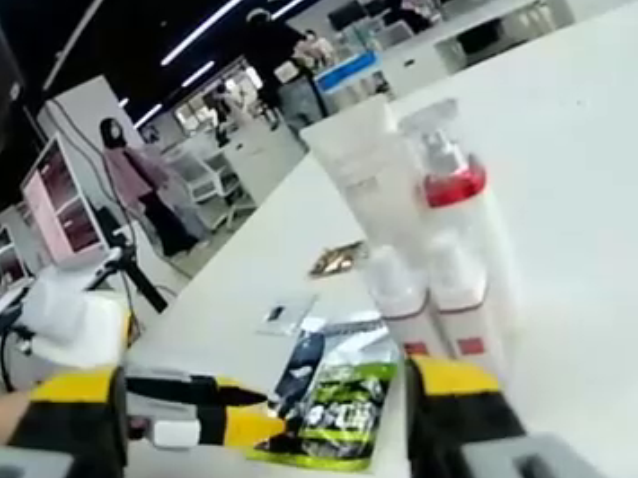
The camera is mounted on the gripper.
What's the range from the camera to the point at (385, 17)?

The camera is 150 inches from the point at (385, 17).

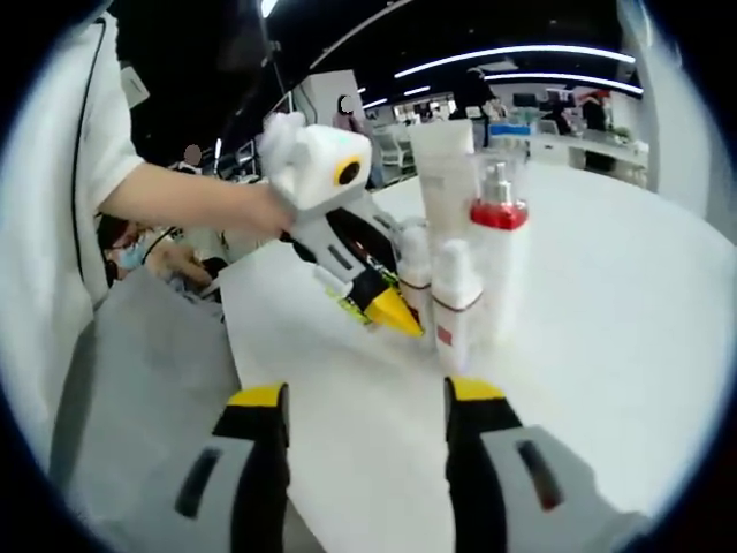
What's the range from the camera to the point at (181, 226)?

The camera is 8 inches from the point at (181, 226).

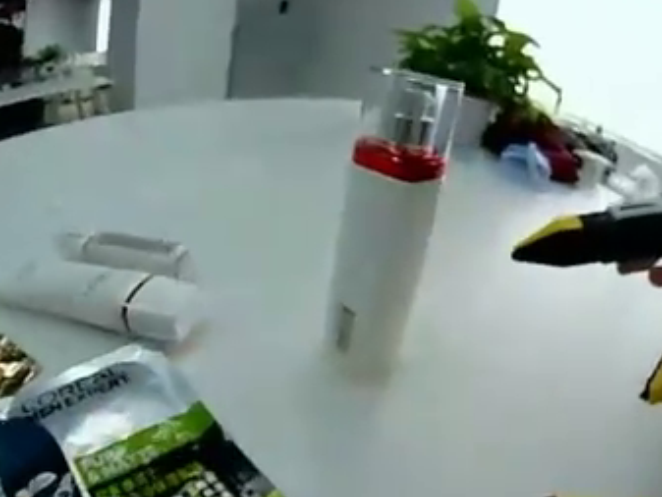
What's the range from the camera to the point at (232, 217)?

The camera is 16 inches from the point at (232, 217).

